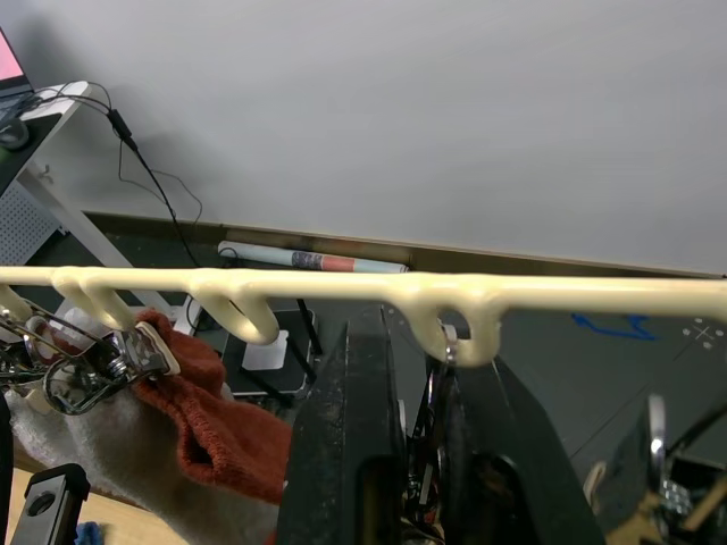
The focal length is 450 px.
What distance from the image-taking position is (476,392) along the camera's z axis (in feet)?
0.224

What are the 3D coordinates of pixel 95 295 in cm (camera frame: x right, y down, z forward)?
(-5.4, 0.5, 8.7)

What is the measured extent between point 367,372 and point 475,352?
17 mm

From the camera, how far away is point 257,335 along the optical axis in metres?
0.085

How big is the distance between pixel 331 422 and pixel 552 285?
0.124 ft

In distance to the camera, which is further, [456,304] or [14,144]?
[14,144]

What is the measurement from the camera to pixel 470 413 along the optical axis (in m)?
0.065

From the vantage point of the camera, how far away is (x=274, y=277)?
0.076 metres

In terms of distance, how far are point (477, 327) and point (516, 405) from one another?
0.52 inches

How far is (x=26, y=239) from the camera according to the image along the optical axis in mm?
1372

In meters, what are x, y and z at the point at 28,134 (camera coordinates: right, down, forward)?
(-0.633, -0.257, 0.820)

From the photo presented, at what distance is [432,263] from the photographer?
115.0 centimetres

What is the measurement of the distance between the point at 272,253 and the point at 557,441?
117.9 cm

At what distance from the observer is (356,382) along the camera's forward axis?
0.069 metres

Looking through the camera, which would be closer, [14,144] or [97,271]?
[97,271]

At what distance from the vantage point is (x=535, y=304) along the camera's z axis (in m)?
0.064

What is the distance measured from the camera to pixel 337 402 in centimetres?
6.7

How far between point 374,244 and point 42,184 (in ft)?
2.387

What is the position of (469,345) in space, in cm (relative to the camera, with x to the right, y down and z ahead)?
(1.7, 1.2, 7.0)

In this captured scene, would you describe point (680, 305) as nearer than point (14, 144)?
Yes

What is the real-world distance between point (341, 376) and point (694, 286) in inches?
2.11

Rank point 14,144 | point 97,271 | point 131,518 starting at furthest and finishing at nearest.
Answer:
point 14,144 > point 131,518 > point 97,271

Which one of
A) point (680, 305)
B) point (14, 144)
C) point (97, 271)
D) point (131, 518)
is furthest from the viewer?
point (14, 144)
